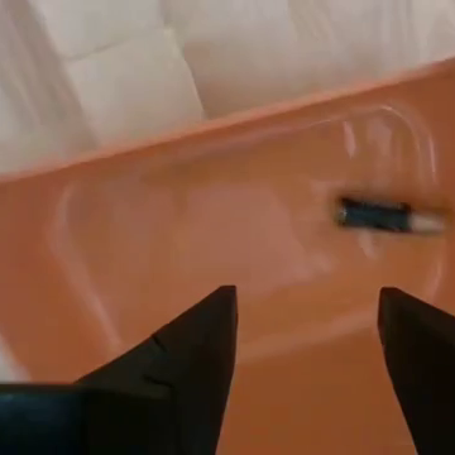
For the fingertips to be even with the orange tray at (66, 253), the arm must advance 0.07 m.
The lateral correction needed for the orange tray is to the left.
